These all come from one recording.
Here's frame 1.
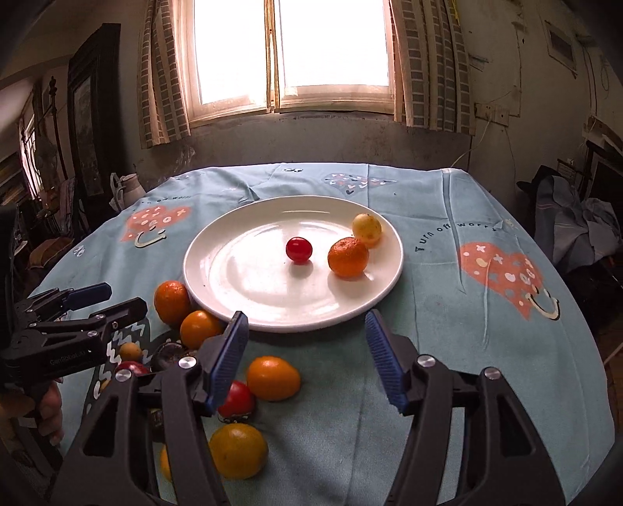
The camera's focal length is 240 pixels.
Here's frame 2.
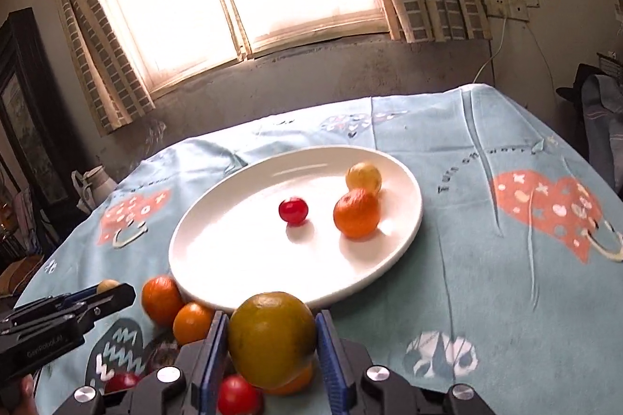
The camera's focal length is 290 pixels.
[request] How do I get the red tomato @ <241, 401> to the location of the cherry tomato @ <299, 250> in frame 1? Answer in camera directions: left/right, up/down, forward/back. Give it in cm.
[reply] right 3.7 centimeters, up 10.6 centimeters and forward 13.4 centimeters
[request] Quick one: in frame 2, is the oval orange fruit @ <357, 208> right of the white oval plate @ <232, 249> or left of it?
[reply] right
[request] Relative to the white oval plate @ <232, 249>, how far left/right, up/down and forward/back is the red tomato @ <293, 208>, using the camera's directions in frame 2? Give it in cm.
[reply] right 6.3 centimeters, up 4.1 centimeters and back 1.6 centimeters
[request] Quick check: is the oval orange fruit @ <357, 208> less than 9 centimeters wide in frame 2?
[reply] yep
